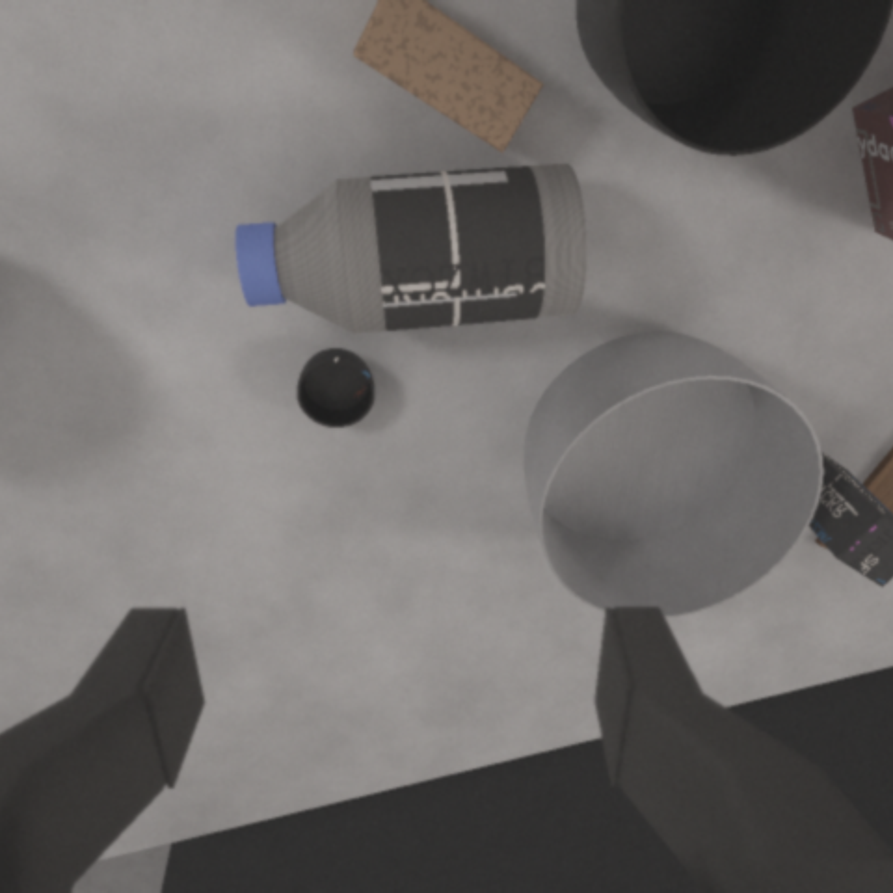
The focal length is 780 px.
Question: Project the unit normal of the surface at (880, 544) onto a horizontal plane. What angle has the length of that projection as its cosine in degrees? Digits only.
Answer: 90

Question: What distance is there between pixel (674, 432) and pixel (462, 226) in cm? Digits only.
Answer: 16.7

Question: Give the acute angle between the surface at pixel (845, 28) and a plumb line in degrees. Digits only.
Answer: 3

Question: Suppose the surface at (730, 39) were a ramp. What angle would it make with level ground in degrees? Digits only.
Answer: 0

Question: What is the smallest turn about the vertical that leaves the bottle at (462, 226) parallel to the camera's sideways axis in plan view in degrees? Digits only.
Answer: 3

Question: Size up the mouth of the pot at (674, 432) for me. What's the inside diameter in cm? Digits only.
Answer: 12.2

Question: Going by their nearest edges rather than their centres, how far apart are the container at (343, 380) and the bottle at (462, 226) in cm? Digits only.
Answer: 2.2

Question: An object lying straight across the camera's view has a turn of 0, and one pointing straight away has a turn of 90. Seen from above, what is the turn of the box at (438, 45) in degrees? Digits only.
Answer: 31

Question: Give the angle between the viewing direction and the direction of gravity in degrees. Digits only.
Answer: 30

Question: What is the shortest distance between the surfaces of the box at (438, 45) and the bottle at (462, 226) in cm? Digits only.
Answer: 0.6

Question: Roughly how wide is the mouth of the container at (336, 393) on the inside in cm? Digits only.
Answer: 3.0

